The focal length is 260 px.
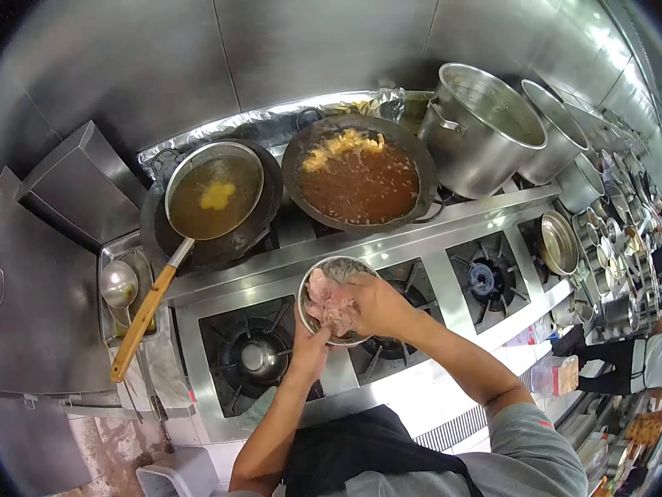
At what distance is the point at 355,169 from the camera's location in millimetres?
668

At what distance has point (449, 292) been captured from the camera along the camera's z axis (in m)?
0.734

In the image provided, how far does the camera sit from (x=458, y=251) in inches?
31.05

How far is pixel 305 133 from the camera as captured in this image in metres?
0.690

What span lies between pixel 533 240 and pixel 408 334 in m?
0.876

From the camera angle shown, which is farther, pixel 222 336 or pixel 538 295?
pixel 538 295

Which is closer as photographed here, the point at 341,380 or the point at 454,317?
the point at 341,380

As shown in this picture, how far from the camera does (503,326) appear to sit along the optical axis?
0.697 meters

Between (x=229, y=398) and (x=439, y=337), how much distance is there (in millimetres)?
598

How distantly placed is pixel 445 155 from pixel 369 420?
0.785m

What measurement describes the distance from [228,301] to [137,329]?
1.145ft

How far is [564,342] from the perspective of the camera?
1.378m

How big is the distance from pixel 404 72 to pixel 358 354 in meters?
0.912

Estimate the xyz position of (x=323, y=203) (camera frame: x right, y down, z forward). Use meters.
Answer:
(-0.018, -0.110, 0.622)

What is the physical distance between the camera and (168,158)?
0.627m

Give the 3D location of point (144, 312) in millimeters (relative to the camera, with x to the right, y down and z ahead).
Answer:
(-377, 125, 401)

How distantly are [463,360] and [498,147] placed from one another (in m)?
0.571

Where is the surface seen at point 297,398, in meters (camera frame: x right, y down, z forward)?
(-0.055, 0.244, 0.359)

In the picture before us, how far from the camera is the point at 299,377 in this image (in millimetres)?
364

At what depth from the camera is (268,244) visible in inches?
25.58

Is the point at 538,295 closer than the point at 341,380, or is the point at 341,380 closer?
the point at 341,380
